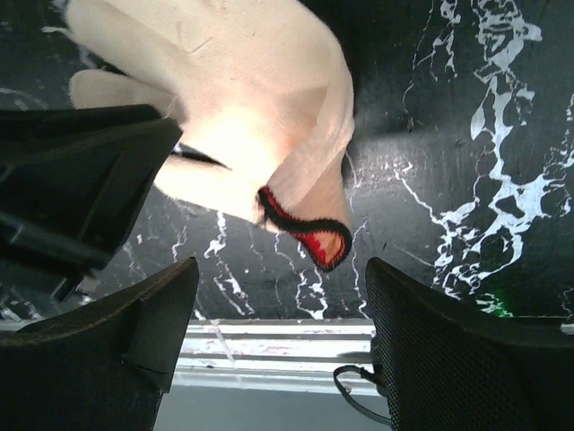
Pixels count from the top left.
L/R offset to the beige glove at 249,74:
Left: 1.7 cm.
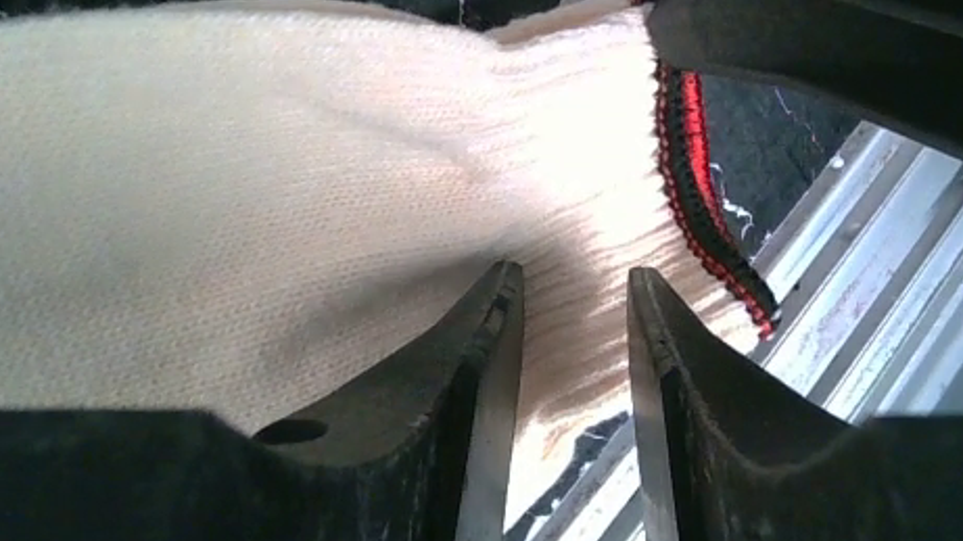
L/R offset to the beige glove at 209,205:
Left: 5.3 cm.
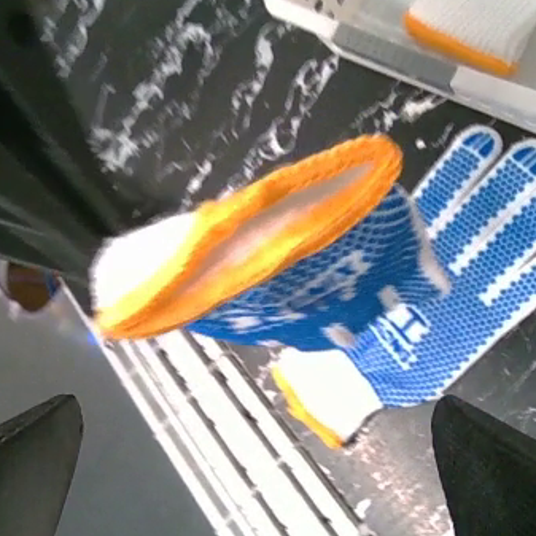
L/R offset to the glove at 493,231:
Right: 13.7 cm.
